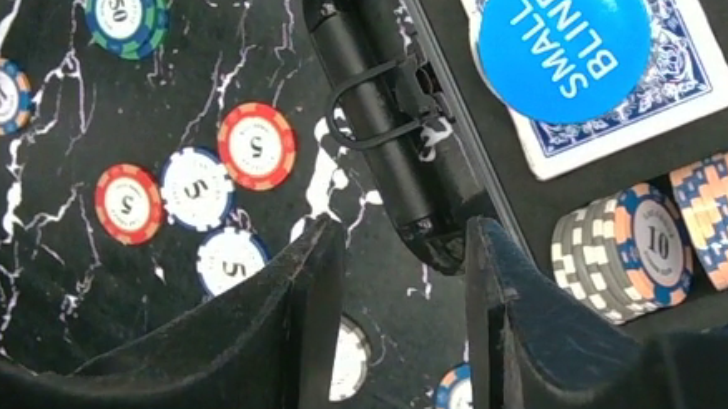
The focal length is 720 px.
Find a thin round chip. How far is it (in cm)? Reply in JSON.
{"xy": [127, 190], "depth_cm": 35.3}
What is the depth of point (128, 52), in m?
0.340
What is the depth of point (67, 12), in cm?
35.4
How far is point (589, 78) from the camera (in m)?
0.206
